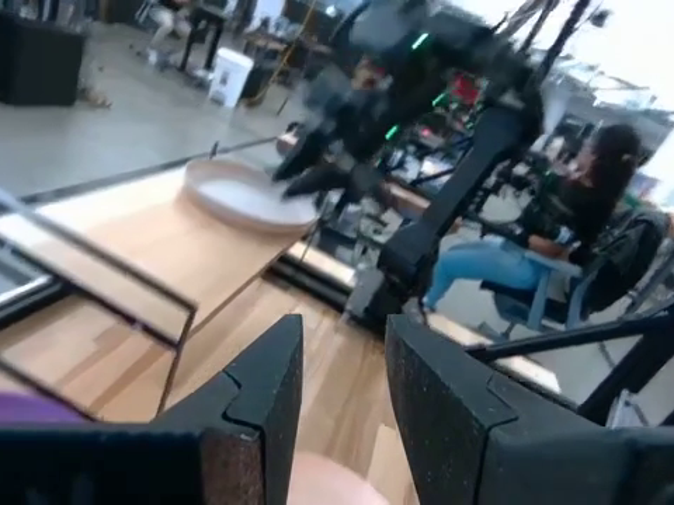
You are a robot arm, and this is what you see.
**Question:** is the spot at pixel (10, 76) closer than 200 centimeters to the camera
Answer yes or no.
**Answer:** no

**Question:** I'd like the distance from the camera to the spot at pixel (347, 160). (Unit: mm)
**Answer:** 489 millimeters.

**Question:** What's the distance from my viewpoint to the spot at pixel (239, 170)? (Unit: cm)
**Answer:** Close to 67.7 centimeters.

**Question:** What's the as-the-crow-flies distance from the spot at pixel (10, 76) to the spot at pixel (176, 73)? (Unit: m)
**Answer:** Estimated: 2.502 meters.

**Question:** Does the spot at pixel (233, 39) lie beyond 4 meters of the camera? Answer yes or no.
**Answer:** yes

